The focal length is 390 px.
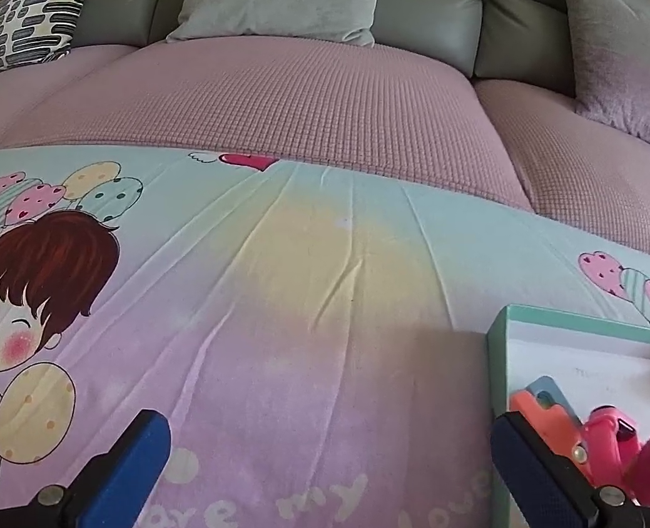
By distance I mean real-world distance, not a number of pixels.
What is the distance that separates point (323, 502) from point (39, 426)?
0.160 m

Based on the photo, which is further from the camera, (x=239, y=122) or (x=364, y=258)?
(x=239, y=122)

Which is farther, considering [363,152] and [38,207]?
[363,152]

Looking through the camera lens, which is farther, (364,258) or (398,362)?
(364,258)

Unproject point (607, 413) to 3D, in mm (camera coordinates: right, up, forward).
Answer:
(142, -70, 143)

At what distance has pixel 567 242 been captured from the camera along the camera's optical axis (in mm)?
297

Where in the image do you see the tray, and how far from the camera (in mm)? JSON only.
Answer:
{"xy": [493, 376], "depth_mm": 190}

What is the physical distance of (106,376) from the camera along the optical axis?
7.12 inches

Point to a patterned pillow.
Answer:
(42, 7)

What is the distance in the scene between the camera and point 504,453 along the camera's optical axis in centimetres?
9.0

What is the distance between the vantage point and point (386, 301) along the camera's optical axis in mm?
232

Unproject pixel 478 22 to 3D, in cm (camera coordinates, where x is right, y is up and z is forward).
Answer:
(34.6, 56.6, 70.8)

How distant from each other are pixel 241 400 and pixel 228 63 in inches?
20.25

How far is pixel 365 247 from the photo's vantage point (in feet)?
0.857

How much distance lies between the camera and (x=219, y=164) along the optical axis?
32.4 cm

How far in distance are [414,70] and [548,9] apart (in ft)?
1.480

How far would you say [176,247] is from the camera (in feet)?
0.811

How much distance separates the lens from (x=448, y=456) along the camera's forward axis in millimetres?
169

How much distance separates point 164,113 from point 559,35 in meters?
0.812
